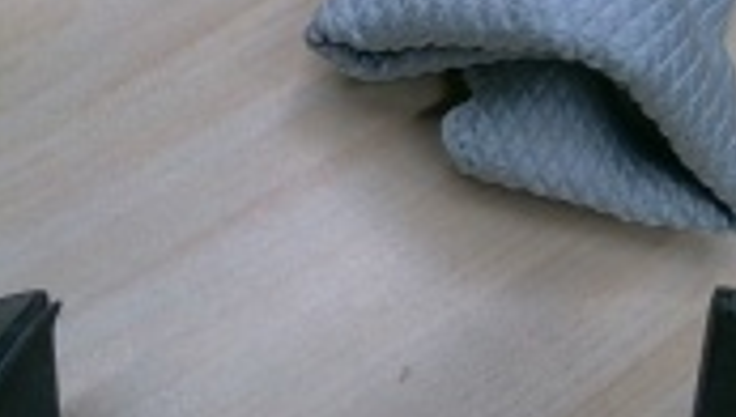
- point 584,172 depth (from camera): 13.3 cm
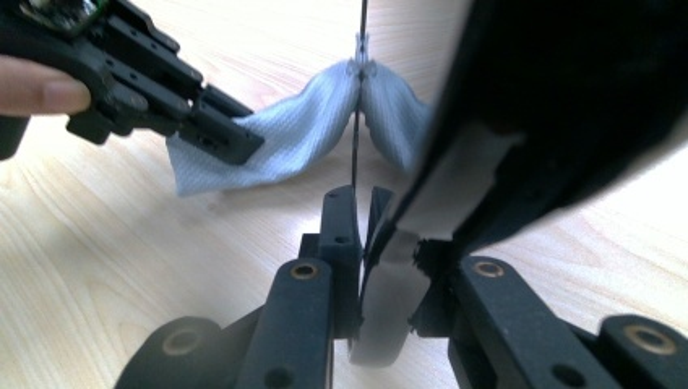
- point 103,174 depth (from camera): 26.6 cm
